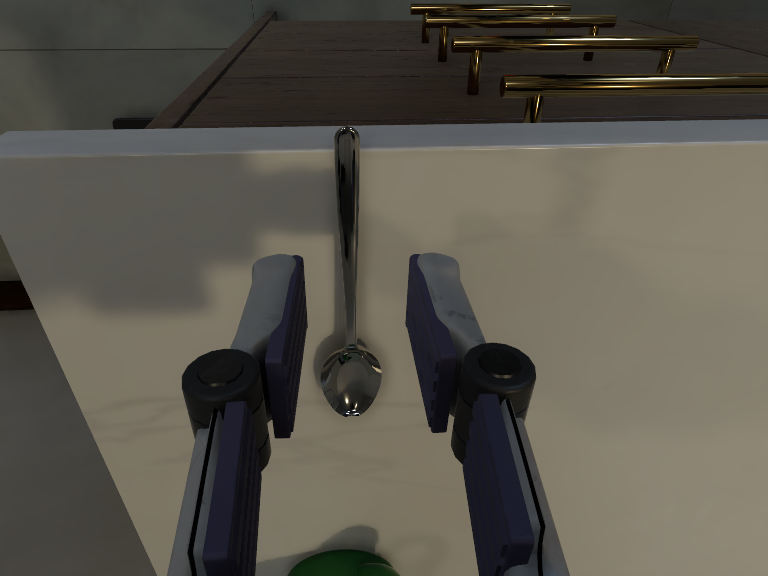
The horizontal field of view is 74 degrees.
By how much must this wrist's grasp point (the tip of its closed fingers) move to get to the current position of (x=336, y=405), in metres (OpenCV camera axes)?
(-0.016, 0.049, 0.114)

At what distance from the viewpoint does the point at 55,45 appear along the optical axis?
960mm

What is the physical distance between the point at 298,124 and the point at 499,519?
1.048 ft

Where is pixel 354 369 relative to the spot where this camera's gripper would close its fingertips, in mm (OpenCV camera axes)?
(-7, 31, 111)

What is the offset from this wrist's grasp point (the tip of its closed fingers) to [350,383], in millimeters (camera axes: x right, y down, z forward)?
(-10, 38, 114)

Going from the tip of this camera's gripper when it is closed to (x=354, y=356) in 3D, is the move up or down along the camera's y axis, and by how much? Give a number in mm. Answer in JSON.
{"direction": "down", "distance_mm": 24}

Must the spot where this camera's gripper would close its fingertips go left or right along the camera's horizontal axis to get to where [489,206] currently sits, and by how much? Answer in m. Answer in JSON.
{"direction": "right", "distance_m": 0.049}

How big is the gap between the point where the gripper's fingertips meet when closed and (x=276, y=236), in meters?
0.09

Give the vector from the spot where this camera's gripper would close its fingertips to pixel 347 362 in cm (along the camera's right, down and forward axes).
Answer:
(-1.0, 2.7, 10.7)

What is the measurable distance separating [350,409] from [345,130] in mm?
137

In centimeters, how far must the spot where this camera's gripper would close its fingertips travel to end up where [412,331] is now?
1.7

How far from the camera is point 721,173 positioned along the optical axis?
8.13 inches

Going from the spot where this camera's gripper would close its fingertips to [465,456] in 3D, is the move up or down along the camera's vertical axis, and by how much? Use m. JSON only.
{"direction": "down", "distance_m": 0.028}

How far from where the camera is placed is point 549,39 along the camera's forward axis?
1.322 feet

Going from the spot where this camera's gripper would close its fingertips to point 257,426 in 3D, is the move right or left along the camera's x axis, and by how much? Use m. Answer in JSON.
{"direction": "left", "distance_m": 0.019}

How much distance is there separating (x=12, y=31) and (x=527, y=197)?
113.1 centimetres

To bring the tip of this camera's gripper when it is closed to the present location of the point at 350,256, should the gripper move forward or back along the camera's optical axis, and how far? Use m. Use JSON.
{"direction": "forward", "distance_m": 0.069}

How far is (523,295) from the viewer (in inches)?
9.16

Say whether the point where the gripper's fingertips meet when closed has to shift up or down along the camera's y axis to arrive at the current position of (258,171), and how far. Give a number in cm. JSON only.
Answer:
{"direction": "up", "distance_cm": 5.2}

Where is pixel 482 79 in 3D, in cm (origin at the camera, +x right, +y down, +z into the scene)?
(9.1, -19.3, 47.4)
